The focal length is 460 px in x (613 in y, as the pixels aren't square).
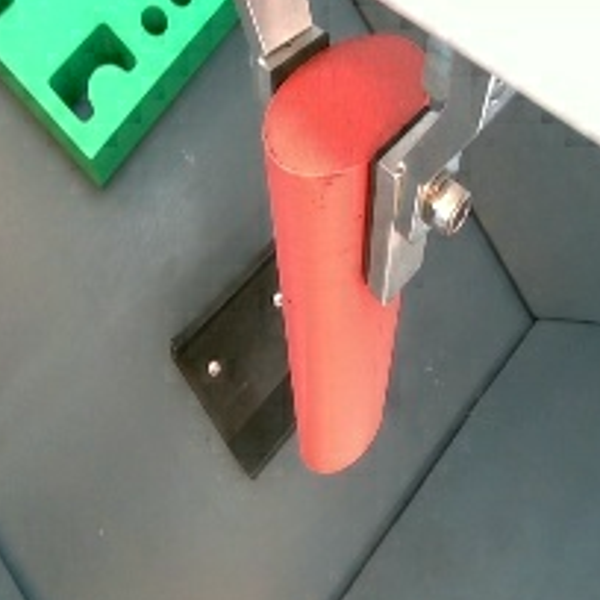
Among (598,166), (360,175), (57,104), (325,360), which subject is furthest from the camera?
(598,166)

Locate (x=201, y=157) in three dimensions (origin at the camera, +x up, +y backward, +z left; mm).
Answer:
(102, -443, 93)

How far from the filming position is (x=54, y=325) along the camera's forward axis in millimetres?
391

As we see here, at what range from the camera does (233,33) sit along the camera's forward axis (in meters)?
0.470

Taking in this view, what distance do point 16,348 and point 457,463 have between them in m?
0.403

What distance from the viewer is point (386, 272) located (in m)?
0.122

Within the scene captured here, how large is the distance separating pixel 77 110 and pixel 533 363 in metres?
0.485

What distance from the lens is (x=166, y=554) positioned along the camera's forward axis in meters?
0.387

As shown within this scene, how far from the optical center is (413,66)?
12.3cm

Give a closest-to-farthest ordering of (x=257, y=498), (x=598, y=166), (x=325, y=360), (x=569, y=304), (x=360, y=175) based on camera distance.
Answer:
(x=360, y=175)
(x=325, y=360)
(x=257, y=498)
(x=598, y=166)
(x=569, y=304)

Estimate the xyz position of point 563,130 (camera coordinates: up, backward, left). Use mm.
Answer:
(128, -450, -266)

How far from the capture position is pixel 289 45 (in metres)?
0.134

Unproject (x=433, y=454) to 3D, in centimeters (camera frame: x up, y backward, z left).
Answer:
(-11.9, -46.1, -13.7)

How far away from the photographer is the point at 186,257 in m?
0.426

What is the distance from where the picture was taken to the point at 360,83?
0.401ft

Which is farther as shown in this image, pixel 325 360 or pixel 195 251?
pixel 195 251

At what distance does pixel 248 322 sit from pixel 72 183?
178mm

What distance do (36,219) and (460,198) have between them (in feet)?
1.294

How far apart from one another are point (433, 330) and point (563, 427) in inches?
5.61

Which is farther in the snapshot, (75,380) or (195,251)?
(195,251)

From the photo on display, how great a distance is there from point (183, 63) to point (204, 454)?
0.863 ft

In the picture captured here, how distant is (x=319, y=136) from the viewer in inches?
4.51

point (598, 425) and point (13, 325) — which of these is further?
point (598, 425)
